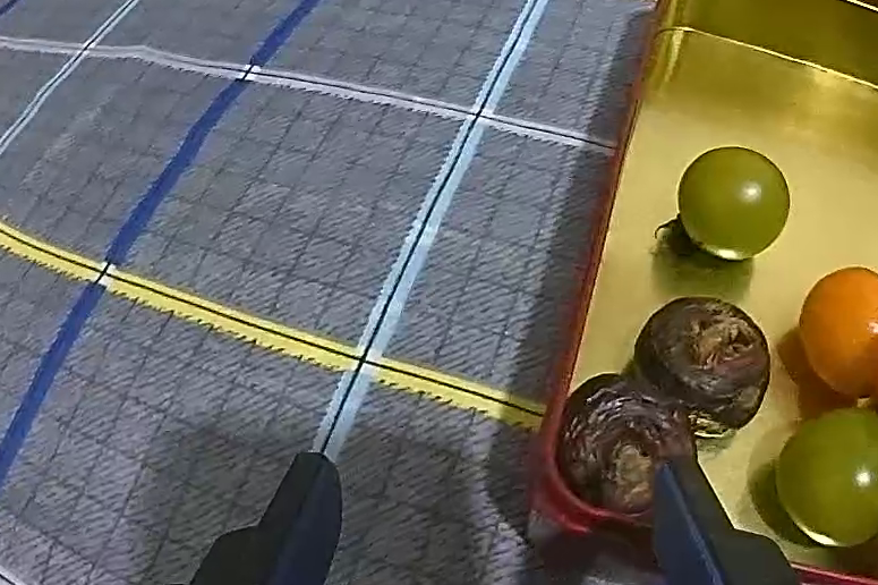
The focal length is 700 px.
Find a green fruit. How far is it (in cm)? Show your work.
Location: (731, 192)
Endpoints: (733, 146), (733, 259)
Apparent size = 259 - 146 = 113 px
Actual size ≈ 3.5 cm
Depth = focal length · actual size / apparent size = 700 · 3.5 / 113 = 21.7 cm
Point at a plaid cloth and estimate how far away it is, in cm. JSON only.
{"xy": [253, 177], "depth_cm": 24.3}
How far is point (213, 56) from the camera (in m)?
0.283
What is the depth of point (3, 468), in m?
0.178
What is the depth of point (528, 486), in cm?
18.4
